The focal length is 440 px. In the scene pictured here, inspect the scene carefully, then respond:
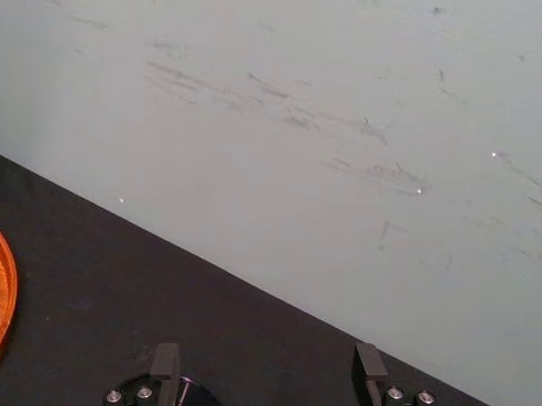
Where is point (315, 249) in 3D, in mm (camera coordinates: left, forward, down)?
(-43, 424, 45)

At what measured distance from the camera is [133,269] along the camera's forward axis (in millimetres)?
390

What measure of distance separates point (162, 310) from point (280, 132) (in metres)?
0.189

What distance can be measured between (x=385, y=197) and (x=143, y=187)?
24.3 cm

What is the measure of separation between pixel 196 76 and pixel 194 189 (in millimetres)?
110

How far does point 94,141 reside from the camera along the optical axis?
1.485ft

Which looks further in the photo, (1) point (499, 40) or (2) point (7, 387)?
(1) point (499, 40)

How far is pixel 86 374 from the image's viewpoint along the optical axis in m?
0.272

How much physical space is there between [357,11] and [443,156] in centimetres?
13.8

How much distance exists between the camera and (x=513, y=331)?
39.9 centimetres

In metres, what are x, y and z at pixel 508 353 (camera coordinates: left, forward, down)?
(-0.222, 0.407, 0.142)

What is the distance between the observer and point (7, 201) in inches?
15.97

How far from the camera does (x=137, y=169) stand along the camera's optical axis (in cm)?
44.9

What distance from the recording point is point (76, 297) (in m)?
0.330

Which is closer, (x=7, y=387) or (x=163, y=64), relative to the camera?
(x=7, y=387)

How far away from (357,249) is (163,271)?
0.185 metres

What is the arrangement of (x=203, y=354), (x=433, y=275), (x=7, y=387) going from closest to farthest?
(x=7, y=387), (x=203, y=354), (x=433, y=275)

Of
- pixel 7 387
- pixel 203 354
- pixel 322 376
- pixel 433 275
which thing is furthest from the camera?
pixel 433 275

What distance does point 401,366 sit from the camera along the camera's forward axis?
414mm

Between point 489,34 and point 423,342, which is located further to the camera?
point 423,342

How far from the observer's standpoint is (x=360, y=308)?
1.408 ft

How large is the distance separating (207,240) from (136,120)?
5.56 inches

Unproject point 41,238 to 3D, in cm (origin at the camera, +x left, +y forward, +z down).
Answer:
(20.6, 37.8, 3.2)
